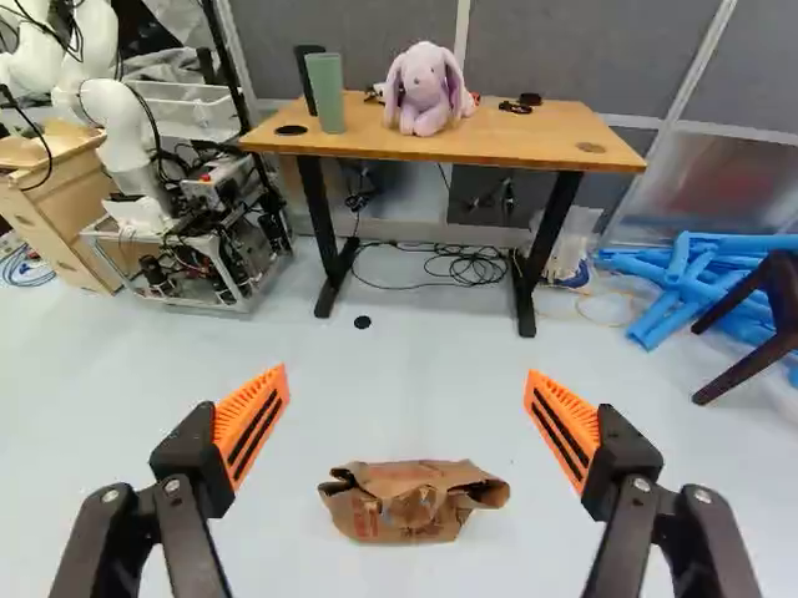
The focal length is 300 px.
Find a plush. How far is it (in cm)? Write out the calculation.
Location: (425, 91)
Endpoints: (384, 109), (462, 70)
Size in the image = √((462 - 384)² + (109 - 70)²) = 87 px
Physical size ≈ 23.5 cm
Distance = focal length × physical size / size in the image = 300 × 23.5 / 87 = 81.0 cm
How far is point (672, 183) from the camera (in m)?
1.41
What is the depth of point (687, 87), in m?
1.12
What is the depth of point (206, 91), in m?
1.08
